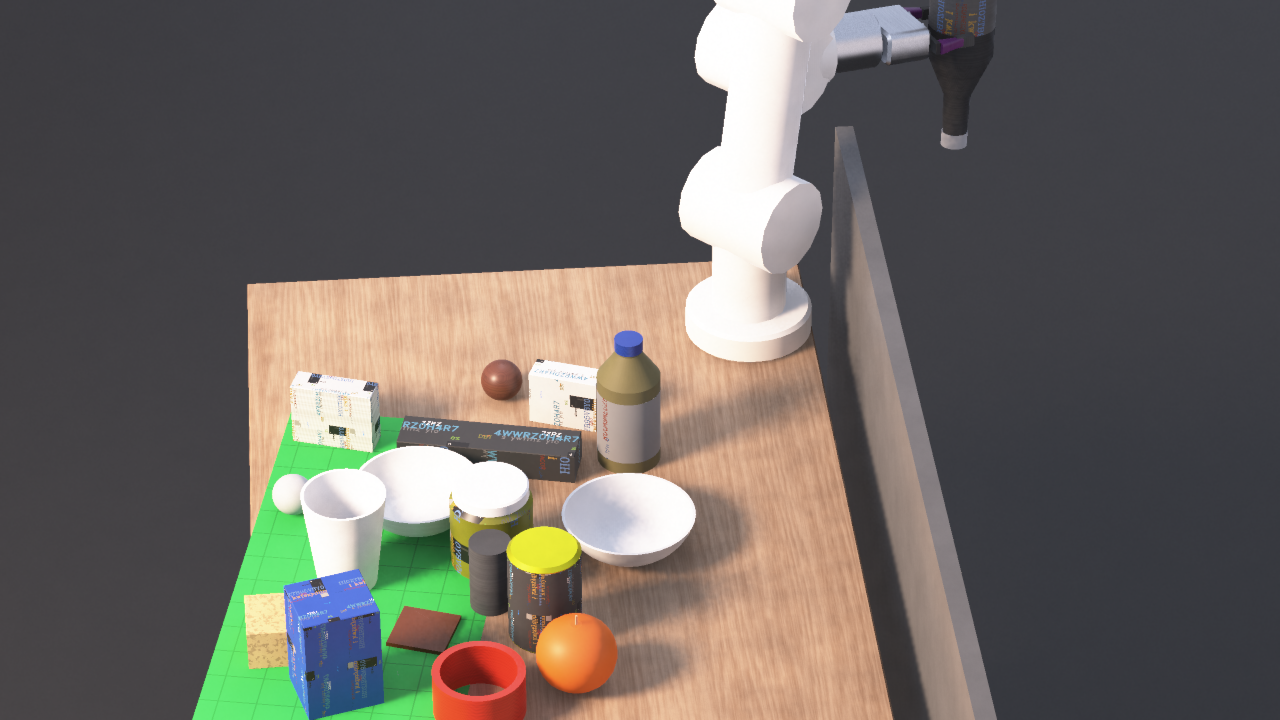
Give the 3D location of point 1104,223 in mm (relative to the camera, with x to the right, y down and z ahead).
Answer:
(692, -203, 6012)

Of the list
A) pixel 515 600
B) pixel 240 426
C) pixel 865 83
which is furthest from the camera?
pixel 865 83

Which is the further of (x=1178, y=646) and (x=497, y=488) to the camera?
(x=1178, y=646)

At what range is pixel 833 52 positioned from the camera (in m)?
4.474

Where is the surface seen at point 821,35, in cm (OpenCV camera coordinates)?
(19.1, -34.2, 425.1)

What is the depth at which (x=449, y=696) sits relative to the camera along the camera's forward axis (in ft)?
12.768

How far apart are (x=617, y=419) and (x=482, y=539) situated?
25.1 centimetres

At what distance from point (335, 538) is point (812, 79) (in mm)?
823

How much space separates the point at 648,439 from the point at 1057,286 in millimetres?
1755

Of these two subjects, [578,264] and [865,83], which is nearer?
[578,264]

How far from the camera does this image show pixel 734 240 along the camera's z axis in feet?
14.254

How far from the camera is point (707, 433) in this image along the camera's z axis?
431.7 cm

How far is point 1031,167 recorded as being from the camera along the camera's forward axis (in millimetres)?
6137

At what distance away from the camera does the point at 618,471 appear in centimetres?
425.7

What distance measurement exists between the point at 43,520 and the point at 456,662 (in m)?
1.599

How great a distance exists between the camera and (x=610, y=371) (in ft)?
13.789

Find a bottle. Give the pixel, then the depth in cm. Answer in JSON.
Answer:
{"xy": [960, 61], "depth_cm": 455.6}

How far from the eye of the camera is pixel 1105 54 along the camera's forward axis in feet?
21.020

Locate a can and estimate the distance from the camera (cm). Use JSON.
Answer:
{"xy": [541, 582], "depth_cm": 395.8}
